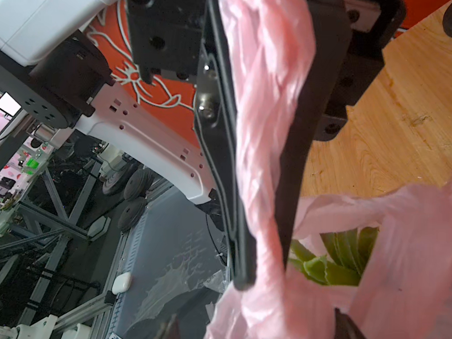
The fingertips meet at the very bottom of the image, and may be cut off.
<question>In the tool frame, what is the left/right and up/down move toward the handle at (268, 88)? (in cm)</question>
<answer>right: 0.2, up: 7.1</answer>
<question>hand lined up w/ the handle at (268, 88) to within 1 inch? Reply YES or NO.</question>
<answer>NO.</answer>
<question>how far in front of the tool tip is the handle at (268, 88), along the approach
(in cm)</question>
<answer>0.9</answer>
